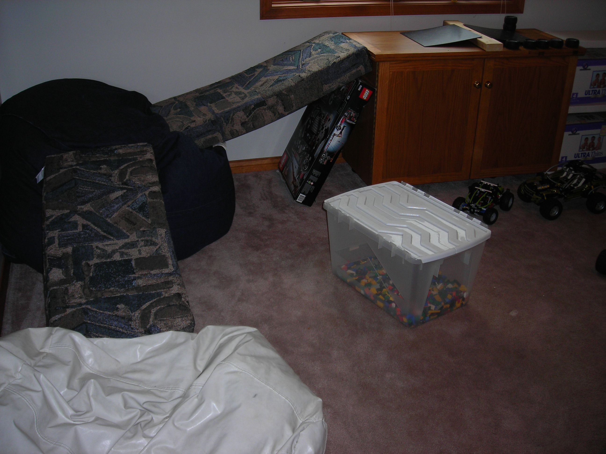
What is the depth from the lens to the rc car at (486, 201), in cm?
284.4
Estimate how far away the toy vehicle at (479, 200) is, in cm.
284.4
